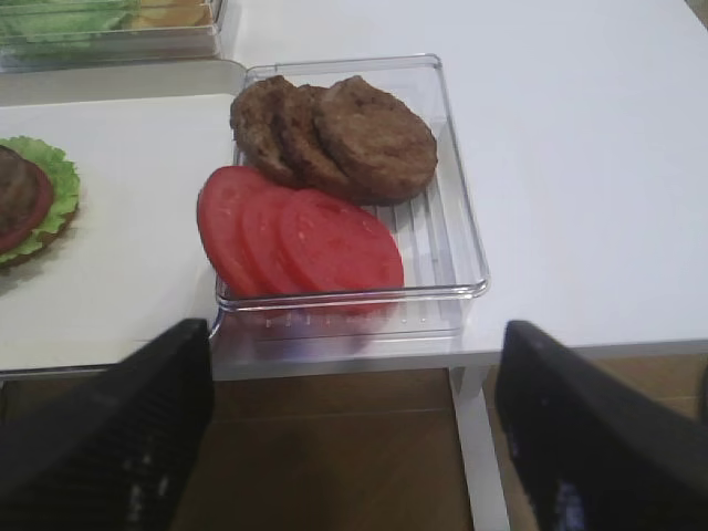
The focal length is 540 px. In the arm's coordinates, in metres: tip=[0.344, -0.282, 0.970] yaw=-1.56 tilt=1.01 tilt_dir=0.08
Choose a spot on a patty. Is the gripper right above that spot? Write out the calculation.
Patty: pixel (384, 148)
Spot straight below the gripper: (391, 506)
Error right in the picture ≈ 0.006 m
Error up in the picture ≈ 0.185 m
Picture right, in the arm's axes = (cos(yaw), sin(yaw)) = (cos(-1.56), sin(-1.56)) = (0.011, -1.000)
Picture up, in the arm's axes = (-sin(yaw), cos(yaw)) = (1.000, 0.011)
Move = error right * picture right + error up * picture up = 0.006 * (0.011, -1.000) + 0.185 * (1.000, 0.011) = (0.185, -0.004) m
Goal = tip + move = (0.344, -0.282) + (0.185, -0.004) = (0.529, -0.286) m
Length of the move = sqrt(0.185^2 + (-0.004)^2) = 0.185 m
Lined up (within 0.02 m)? 0.185 >= 0.02, so no
